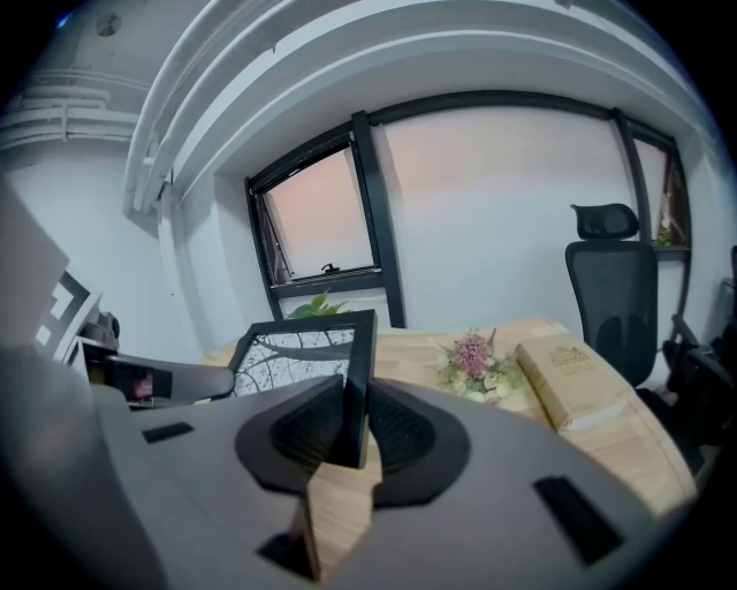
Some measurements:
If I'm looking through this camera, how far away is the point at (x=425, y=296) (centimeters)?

87.8 centimeters.

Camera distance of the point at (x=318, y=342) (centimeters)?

13.8 centimeters.

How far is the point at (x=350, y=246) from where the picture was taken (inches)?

41.3 inches.

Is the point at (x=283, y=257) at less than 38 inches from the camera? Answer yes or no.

No.

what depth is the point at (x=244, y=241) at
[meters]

1.036 meters.

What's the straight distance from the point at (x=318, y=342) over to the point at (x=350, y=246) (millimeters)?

972 millimeters.

